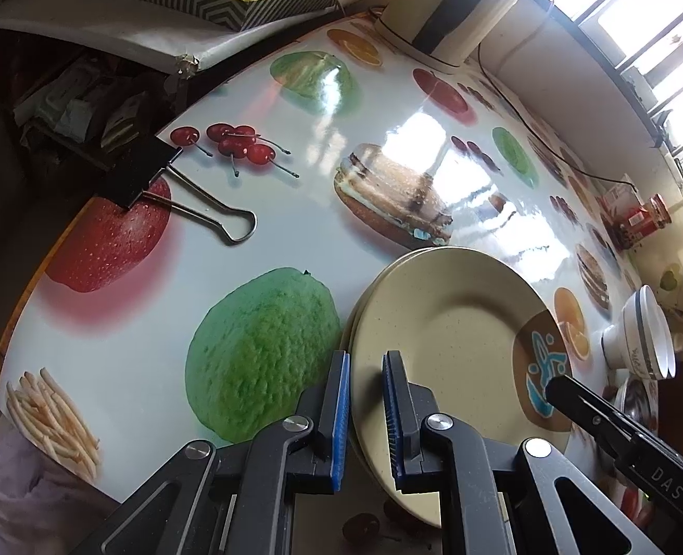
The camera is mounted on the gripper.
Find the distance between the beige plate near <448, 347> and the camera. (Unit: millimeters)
149 mm from the camera.
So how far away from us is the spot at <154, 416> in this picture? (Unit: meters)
0.110 m, roughly.
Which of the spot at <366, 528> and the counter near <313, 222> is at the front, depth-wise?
the spot at <366, 528>
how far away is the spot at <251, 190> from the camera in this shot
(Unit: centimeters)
Approximately 17.3 cm.
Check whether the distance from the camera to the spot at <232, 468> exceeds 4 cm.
yep
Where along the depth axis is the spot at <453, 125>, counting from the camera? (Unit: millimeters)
I'd say 302 mm.
